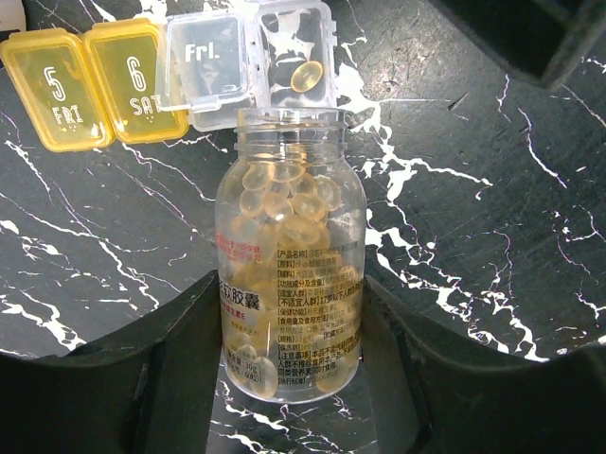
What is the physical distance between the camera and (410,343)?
7.7cm

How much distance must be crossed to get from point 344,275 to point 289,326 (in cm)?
2.3

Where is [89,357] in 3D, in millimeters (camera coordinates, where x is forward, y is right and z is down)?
(62, -35, 21)

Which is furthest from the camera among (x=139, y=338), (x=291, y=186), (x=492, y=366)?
(x=291, y=186)

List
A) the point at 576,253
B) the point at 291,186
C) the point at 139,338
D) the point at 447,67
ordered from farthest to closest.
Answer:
the point at 576,253 > the point at 447,67 > the point at 291,186 > the point at 139,338

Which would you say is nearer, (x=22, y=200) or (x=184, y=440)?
(x=184, y=440)

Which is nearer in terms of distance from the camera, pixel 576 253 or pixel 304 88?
pixel 304 88

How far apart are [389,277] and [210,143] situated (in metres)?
0.123

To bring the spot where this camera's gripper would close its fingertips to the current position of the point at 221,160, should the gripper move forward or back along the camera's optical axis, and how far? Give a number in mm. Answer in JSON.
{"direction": "forward", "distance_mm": 24}

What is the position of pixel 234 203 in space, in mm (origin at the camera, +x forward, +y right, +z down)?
(109, -18, -7)

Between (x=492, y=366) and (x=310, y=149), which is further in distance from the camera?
(x=310, y=149)

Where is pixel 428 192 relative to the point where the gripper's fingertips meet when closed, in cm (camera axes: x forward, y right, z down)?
(3.6, 6.8, -3.7)

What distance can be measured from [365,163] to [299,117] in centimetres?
8.0

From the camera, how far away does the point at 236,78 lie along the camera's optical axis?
112mm

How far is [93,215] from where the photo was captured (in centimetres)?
18.8

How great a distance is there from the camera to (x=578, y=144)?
6.82 inches

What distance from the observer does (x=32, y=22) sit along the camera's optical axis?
14.2 cm

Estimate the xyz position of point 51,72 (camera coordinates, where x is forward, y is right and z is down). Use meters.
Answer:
(0.129, -0.086, -0.055)

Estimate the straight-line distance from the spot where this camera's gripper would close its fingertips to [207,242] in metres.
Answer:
0.068

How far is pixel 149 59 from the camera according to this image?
5.02 inches

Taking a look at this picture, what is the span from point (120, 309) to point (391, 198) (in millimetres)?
171

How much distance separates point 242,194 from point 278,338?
0.045 meters

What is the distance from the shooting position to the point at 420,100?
0.161m

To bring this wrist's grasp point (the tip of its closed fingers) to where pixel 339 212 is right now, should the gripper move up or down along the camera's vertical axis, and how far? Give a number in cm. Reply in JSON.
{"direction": "up", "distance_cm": 2.4}

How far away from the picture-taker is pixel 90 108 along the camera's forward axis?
0.136 meters

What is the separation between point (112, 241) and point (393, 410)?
16.6cm

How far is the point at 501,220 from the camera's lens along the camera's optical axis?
195 mm
